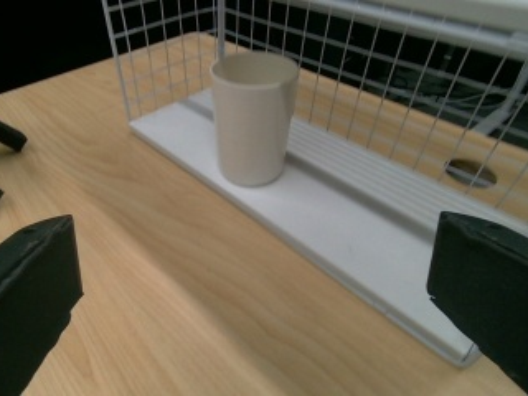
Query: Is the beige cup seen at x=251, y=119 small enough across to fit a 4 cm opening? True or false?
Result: false
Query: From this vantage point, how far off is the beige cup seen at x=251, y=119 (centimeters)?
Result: about 28.3 cm
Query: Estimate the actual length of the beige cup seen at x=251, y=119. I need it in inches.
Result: about 4.7 in
